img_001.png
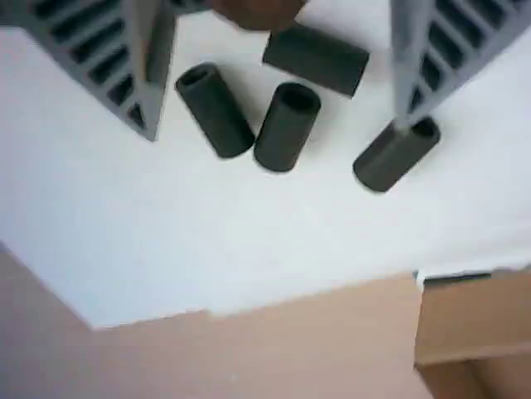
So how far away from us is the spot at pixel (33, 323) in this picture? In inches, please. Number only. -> 8.9
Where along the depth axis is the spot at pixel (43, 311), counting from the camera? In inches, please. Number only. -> 8.9
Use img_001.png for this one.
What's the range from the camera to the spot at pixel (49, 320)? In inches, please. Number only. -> 8.9
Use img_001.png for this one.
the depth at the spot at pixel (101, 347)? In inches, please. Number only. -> 8.9
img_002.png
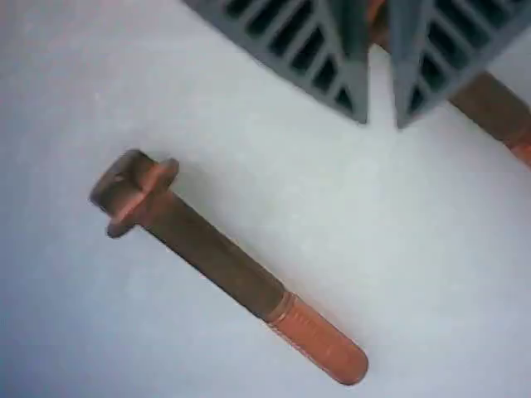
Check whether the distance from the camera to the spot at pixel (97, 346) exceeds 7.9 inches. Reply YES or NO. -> NO.
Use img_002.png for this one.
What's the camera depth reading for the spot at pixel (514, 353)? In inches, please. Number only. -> 6.3
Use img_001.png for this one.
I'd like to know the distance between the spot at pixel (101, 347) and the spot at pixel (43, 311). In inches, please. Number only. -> 1.6
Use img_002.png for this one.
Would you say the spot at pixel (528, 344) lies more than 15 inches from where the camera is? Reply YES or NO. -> NO.
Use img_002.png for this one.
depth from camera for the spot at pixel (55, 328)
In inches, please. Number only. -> 6.3
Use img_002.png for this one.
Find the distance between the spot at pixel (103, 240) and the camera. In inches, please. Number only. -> 6.9
